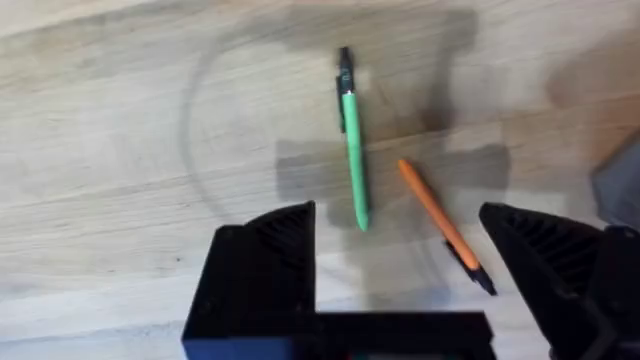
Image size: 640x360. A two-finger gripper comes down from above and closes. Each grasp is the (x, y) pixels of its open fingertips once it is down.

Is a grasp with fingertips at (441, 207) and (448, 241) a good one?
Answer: No

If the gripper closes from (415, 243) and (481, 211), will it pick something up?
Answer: Yes

